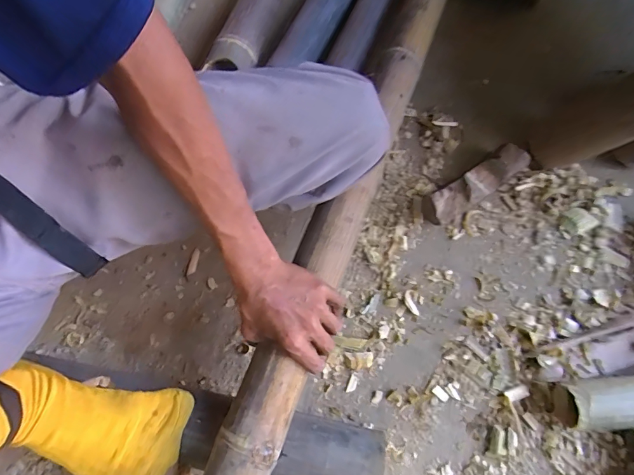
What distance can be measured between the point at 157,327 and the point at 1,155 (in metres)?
0.280

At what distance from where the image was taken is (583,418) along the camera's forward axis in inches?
17.67

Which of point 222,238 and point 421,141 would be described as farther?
point 421,141

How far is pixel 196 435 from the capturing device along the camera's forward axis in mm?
416

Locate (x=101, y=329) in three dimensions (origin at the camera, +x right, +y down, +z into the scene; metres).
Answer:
(-0.280, 0.120, 0.528)

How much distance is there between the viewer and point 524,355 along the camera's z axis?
506mm

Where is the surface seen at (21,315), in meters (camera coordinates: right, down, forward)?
(-0.253, 0.067, 0.347)

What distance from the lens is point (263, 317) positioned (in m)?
0.394

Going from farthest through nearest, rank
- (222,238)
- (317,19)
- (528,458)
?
(317,19) → (528,458) → (222,238)

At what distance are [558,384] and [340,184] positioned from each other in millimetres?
360

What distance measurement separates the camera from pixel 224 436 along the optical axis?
38.3 cm

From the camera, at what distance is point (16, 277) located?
334 millimetres

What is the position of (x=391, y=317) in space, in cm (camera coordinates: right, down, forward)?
(9.7, 10.4, 52.9)

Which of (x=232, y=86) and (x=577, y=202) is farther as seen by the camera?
(x=577, y=202)

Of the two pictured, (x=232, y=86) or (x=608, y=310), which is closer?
(x=232, y=86)

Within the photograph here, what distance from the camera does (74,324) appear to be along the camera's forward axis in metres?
0.524

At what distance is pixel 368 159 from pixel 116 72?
0.229 metres

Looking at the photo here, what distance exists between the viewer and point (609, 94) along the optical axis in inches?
19.22

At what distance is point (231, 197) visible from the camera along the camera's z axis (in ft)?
1.143

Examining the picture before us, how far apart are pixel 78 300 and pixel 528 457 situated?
0.590 metres

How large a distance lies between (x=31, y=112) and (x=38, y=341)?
0.320 meters

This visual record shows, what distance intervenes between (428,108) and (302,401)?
0.471m

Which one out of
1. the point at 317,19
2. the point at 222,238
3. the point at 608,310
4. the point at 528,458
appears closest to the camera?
the point at 222,238
